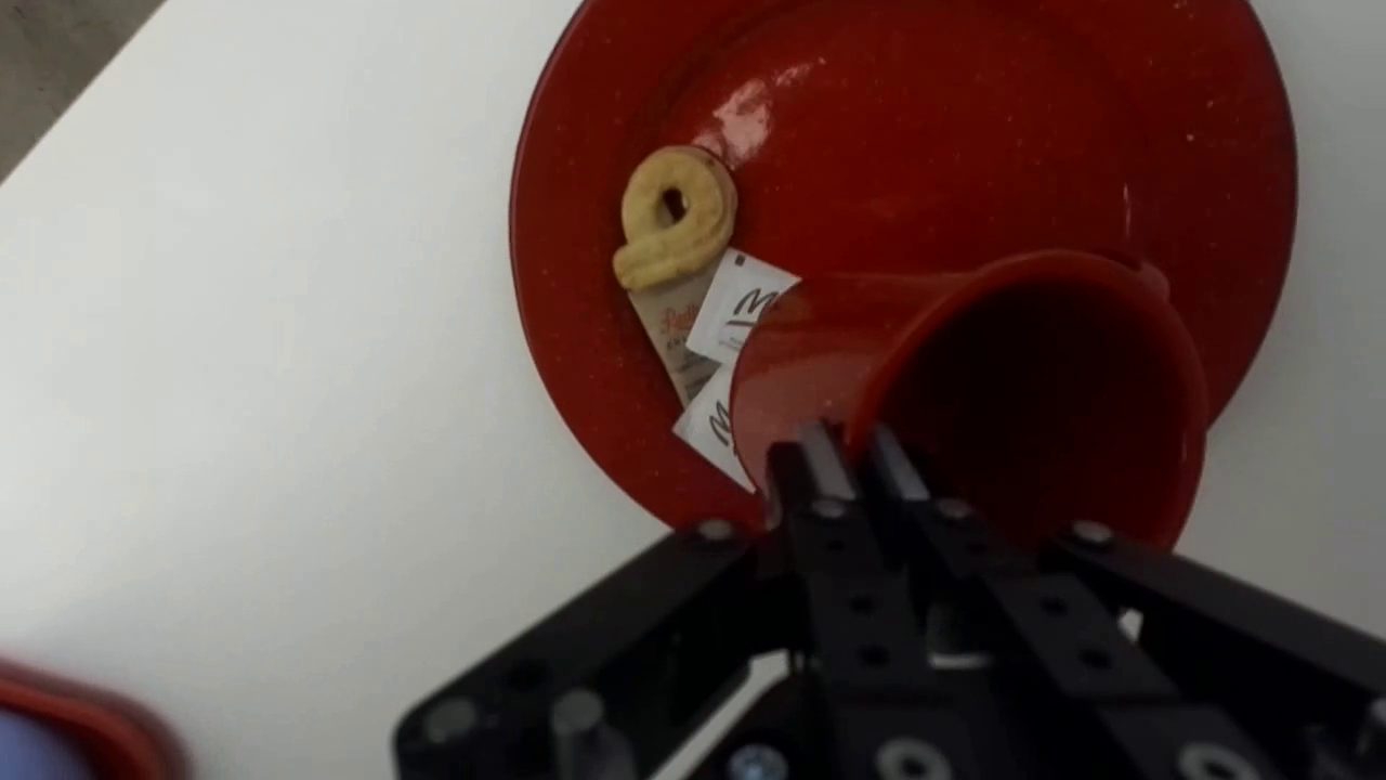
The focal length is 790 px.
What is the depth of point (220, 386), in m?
0.367
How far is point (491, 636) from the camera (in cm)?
39.3
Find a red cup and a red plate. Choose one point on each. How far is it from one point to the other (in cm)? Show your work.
Red cup: pixel (1022, 364), depth ≈ 22.9 cm
Red plate: pixel (945, 133), depth ≈ 27.1 cm
Gap across the image ≈ 8.1 cm
Depth gap = 27.1 - 22.9 = 4.2 cm
Straight-line distance = sqrt(gap across the image^2 + depth gap^2) = sqrt(8.1^2 + 4.2^2) = 9.1 cm
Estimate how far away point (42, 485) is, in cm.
40.4
